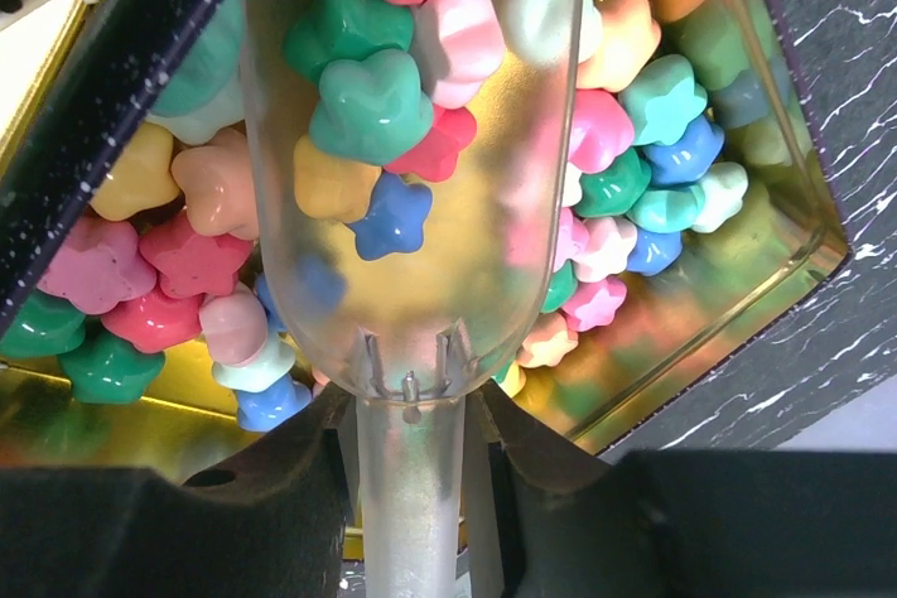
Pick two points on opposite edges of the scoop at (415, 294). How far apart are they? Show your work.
Real span ≈ 5.8 cm
Endpoints: (273, 294), (544, 294)
Apparent span = 544 - 273 = 271 px
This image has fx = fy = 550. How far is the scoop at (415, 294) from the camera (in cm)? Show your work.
Distance = focal length × real span / apparent span = 550 × 5.8 / 271 = 11.8 cm
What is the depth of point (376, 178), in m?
0.095
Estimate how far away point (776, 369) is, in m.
0.333
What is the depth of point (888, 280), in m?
0.300
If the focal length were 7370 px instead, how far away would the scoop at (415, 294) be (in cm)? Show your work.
Distance = focal length × real span / apparent span = 7370 × 5.8 / 271 = 157.7 cm
